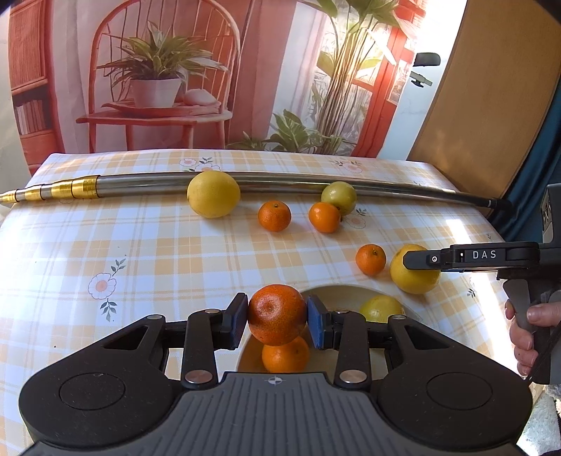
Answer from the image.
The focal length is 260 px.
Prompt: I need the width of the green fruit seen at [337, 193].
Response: 4.5cm.

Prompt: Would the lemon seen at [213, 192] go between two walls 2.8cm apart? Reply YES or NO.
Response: NO.

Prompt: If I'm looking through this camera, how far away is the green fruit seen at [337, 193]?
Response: 32.6cm.

